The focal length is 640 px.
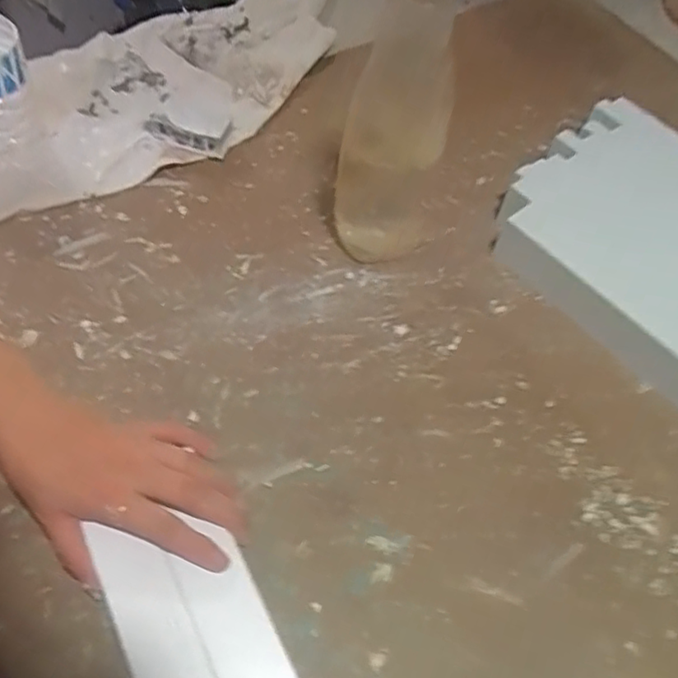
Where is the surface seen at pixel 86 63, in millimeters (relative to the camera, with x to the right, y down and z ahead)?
(-251, -271, 663)

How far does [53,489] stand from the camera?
357mm

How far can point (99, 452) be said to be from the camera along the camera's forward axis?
367 mm

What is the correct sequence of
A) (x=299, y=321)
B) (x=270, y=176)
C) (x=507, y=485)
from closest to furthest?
1. (x=507, y=485)
2. (x=299, y=321)
3. (x=270, y=176)

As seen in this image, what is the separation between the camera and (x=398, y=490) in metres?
0.427

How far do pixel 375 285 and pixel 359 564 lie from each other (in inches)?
9.12

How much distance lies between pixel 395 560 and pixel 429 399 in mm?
124

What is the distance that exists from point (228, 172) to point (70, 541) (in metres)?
0.366

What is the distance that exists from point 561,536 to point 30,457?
0.336 metres

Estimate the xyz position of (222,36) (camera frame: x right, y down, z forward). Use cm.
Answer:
(-12.5, -31.7, 71.8)

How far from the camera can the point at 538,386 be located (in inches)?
19.12

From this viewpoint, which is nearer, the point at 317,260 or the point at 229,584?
the point at 229,584

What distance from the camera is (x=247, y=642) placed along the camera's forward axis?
34.3 centimetres

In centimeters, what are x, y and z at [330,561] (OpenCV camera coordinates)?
(-0.5, 14.1, 39.4)

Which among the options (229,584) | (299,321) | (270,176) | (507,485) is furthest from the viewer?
(270,176)

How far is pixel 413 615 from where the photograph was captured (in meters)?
0.379

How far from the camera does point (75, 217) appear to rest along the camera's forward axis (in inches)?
21.53

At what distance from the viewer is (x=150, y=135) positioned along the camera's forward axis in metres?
0.605

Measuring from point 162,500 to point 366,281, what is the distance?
0.250 m

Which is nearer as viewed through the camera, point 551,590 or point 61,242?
point 551,590

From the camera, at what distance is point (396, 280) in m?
0.536

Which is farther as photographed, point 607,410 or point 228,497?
point 607,410

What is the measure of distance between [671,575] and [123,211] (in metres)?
0.497
